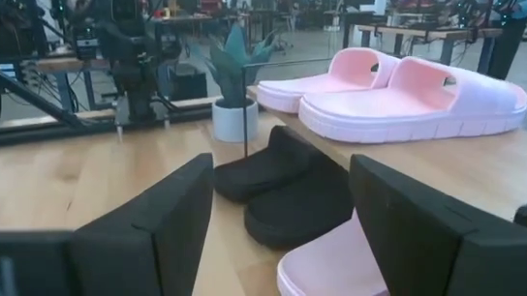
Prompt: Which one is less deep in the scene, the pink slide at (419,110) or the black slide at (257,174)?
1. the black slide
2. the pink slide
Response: 2. the pink slide

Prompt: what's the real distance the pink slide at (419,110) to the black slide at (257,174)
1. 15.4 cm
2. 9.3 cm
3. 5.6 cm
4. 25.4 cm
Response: 4. 25.4 cm

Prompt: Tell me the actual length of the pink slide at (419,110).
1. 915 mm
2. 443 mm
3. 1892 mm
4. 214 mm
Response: 4. 214 mm

